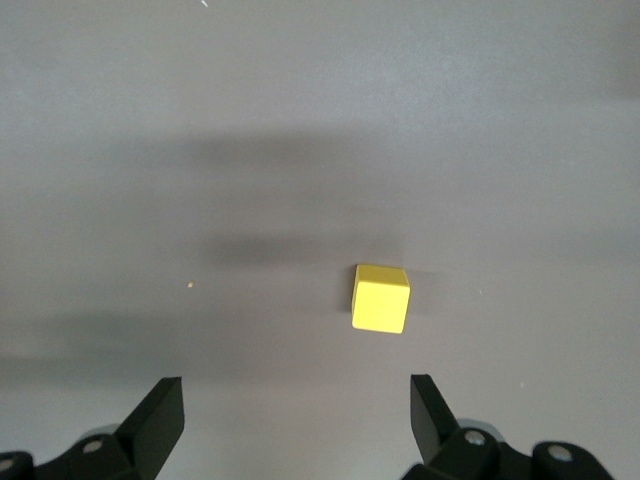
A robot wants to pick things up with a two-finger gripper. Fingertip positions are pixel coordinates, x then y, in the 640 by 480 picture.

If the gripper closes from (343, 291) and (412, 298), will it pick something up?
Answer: Yes

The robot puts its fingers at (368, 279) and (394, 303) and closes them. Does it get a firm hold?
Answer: No

